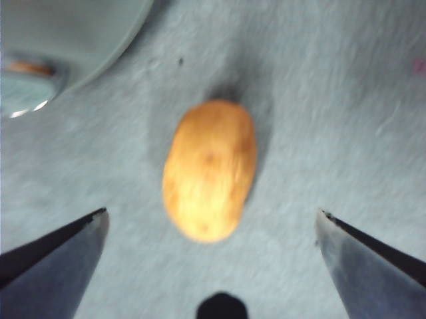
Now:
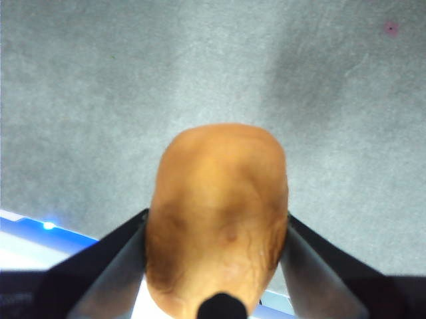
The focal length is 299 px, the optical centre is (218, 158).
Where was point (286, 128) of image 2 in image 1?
[320, 205]
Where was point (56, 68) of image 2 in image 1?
[69, 186]
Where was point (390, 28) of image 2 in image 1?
[419, 69]
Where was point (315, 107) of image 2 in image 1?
[349, 175]
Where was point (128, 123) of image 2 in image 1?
[146, 228]
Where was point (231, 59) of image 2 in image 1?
hidden
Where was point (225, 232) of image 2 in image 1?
moved
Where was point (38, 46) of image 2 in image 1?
[49, 169]
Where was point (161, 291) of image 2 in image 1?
moved
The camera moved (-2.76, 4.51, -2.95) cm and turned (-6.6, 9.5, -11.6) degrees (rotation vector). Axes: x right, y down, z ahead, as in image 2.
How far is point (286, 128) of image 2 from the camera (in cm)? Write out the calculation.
Match in image 1: (320, 205)
Lens distortion: small
With the camera's turn undone = (320, 205) rotated by (6.6, -9.5, 11.6) degrees = (259, 183)
Shift in y = 183 − 128 = 55 px
Pixels from centre = 183 − 158 = 25 px
Depth = (focal length × move down − pixels from centre × move ahead) ÷ shift = (299 × 4.51 − 25 × (-2.95)) ÷ 55 = (1348.49 − (-73.75)) ÷ 55 = 1422.24 ÷ 55 = 25.9 cm
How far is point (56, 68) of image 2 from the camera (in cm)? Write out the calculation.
Match in image 1: (69, 186)
Lens distortion: small
With the camera's turn undone = (69, 186) rotated by (6.6, -9.5, 11.6) degrees = (1, 114)
Shift in x = 1 − 56 = -55 px
Pixels from centre = 1 − 218 = -217 px
Depth = (focal length × move right − pixels from centre × move ahead) ÷ shift = (299 × (-2.76) − (-217) × (-2.95)) ÷ (-55) = (-825.24 − 640.15) ÷ (-55) = -1465.39 ÷ (-55) = 26.6 cm
